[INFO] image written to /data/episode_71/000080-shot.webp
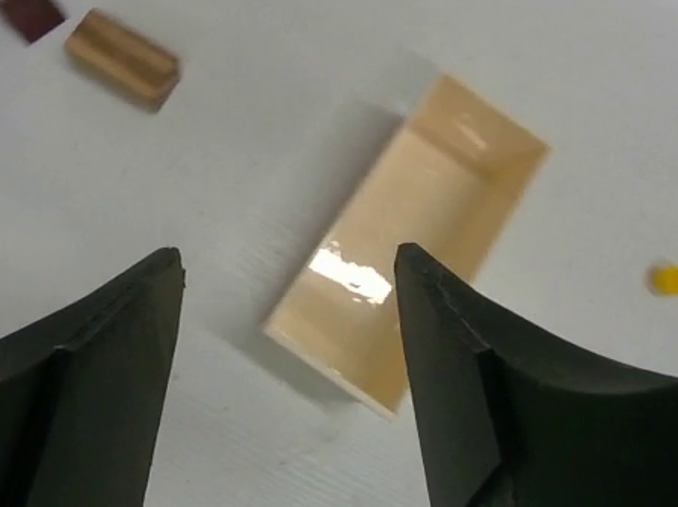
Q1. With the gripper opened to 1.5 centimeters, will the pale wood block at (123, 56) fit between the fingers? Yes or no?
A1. no

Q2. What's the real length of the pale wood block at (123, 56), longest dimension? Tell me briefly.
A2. 6.4 centimeters.

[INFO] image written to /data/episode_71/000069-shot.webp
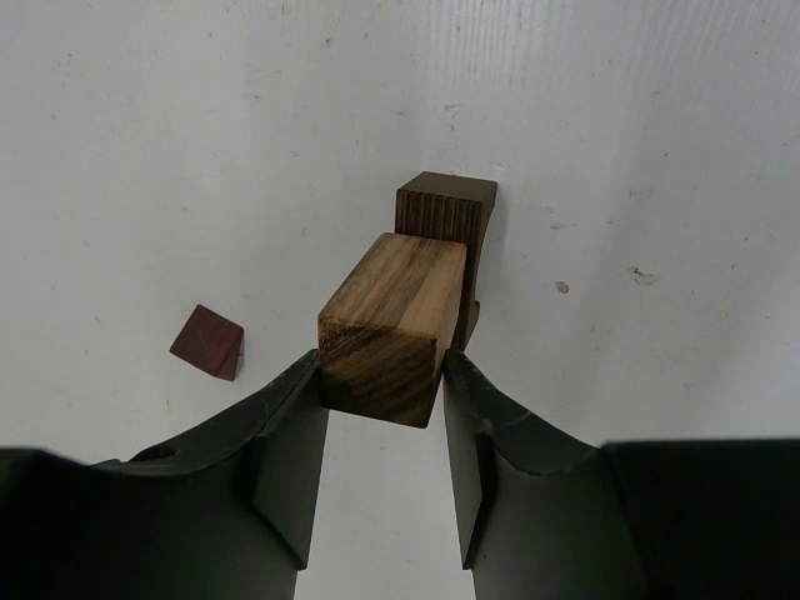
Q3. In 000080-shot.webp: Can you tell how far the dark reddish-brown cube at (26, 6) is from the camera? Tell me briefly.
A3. 35.6 centimeters.

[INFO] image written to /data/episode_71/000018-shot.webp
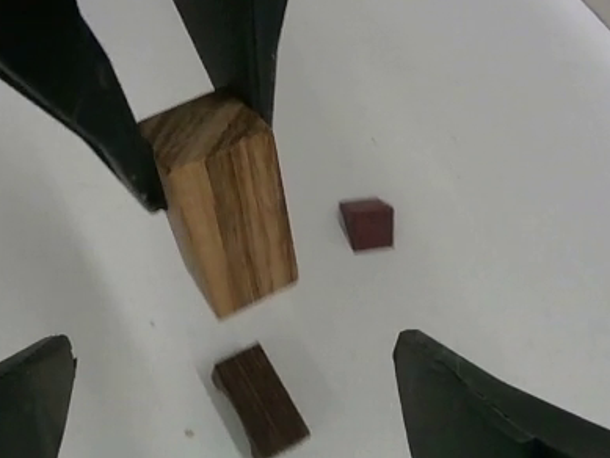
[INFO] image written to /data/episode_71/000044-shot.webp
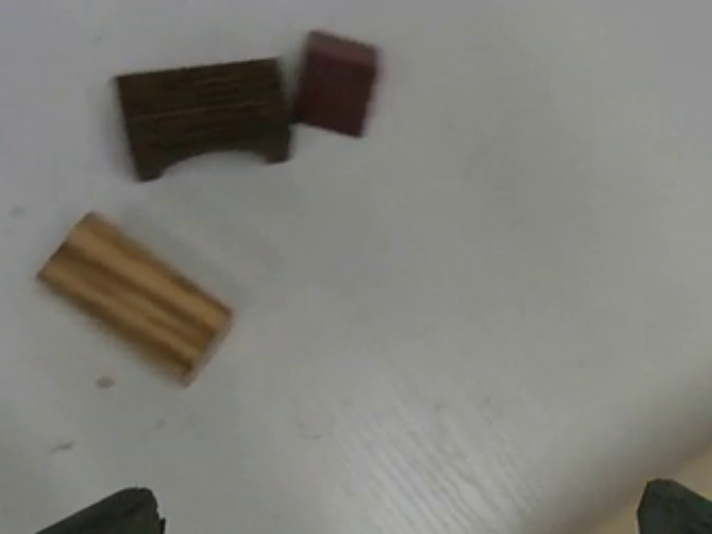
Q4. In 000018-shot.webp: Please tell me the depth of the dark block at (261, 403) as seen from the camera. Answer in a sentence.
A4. I'd estimate 34.1 centimeters.

